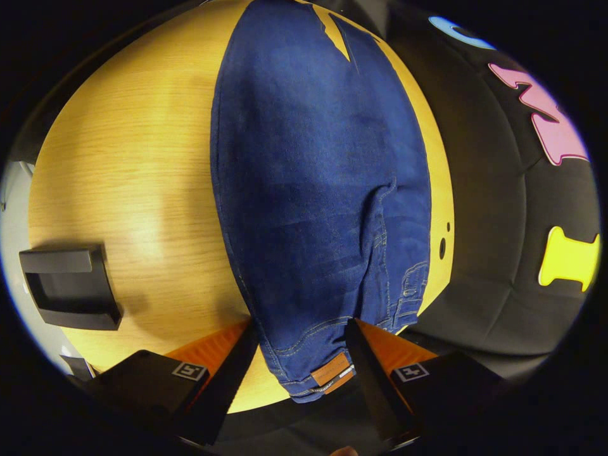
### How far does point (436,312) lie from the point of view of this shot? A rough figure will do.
Roughly 48 cm from the viewpoint.

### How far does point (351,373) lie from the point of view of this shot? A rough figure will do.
Roughly 15 cm from the viewpoint.

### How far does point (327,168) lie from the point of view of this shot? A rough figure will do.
Roughly 16 cm from the viewpoint.

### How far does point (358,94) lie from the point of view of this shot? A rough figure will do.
Roughly 18 cm from the viewpoint.

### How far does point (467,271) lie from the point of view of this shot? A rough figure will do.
Roughly 41 cm from the viewpoint.

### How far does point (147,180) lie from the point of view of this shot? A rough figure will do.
Roughly 9 cm from the viewpoint.

